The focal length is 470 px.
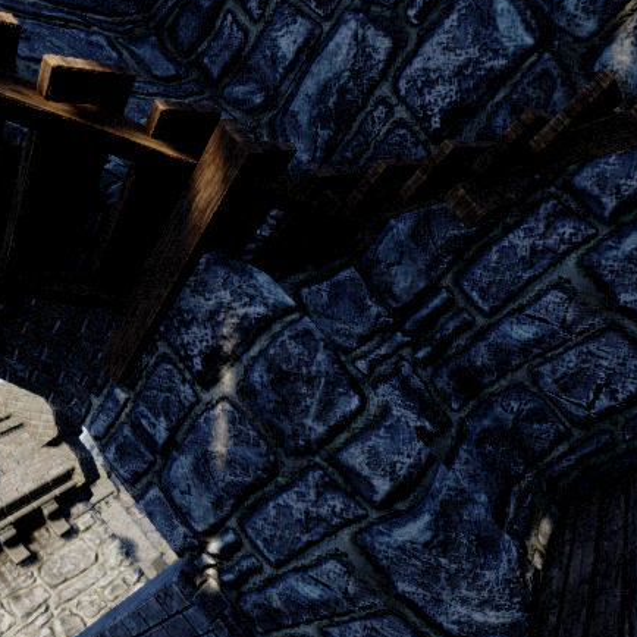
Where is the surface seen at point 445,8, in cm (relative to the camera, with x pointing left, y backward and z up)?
(-80, -303, 191)

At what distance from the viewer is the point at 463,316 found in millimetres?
3509

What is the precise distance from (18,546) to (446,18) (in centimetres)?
1345

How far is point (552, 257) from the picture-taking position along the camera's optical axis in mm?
3054

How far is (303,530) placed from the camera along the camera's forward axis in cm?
277

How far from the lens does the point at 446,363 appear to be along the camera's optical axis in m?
3.56

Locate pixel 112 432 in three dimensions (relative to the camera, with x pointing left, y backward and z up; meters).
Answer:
(1.57, -3.65, -0.89)

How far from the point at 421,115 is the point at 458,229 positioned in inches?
31.8

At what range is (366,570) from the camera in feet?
8.43

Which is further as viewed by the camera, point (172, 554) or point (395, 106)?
point (172, 554)

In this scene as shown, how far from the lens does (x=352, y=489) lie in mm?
2440

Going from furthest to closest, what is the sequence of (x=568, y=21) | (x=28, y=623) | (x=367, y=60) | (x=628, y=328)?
(x=28, y=623), (x=367, y=60), (x=628, y=328), (x=568, y=21)

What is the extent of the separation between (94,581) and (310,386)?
1233cm

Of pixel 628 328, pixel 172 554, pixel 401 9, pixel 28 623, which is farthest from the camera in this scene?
pixel 172 554

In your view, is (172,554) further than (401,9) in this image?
Yes

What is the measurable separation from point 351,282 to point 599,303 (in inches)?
67.3

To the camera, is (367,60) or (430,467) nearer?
(430,467)

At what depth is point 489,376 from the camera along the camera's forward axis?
3470mm

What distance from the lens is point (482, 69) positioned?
3.00 m

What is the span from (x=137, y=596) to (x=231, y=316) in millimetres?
3831

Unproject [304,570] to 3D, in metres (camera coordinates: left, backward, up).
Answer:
(0.08, -2.88, -1.61)

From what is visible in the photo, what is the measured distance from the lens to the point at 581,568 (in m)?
2.61

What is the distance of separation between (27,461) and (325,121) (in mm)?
12274
